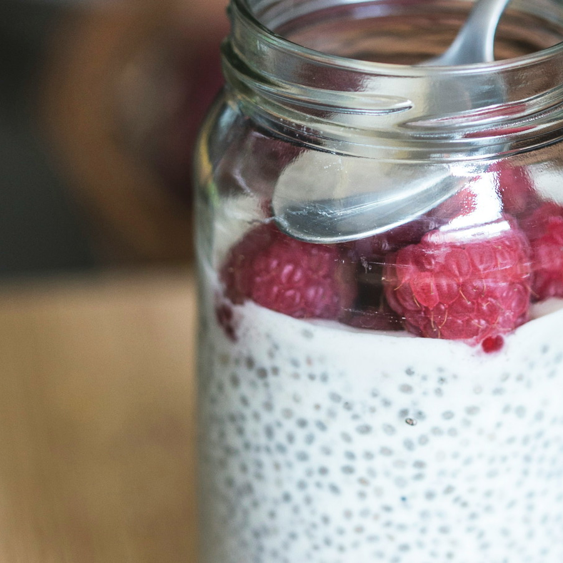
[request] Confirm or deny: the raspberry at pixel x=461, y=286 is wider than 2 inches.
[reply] no
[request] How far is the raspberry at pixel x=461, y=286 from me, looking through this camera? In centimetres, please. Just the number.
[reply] 23.2
